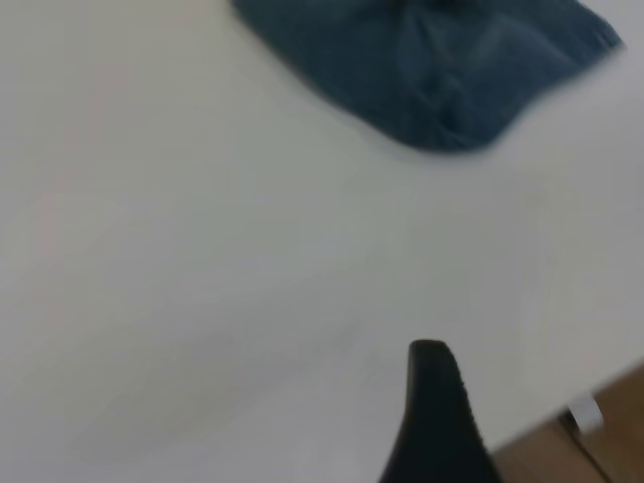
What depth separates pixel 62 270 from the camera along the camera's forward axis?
0.455 metres

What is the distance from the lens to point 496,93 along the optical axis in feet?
1.806

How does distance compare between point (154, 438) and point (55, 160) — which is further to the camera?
point (55, 160)

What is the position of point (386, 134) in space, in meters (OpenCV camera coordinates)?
(0.050, -0.100, 0.535)

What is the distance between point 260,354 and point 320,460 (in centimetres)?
8.3

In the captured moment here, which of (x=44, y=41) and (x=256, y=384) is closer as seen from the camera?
(x=256, y=384)

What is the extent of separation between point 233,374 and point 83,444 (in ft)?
0.339

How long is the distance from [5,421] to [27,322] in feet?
0.224

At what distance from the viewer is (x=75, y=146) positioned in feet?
1.665

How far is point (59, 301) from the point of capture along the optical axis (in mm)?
444

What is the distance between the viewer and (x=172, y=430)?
0.406 meters

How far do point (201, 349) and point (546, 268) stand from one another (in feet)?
0.887

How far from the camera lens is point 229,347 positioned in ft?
1.429

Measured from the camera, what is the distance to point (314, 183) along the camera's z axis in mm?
507

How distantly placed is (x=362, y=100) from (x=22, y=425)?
0.364m

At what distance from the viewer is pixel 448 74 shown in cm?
55.3

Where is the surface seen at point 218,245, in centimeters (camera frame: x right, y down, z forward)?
(-8.5, -0.3, 47.4)

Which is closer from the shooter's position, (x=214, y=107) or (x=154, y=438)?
(x=154, y=438)

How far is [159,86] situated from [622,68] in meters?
0.431

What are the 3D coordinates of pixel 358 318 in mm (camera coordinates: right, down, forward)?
(22, 51, 453)

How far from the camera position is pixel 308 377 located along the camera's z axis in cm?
42.9
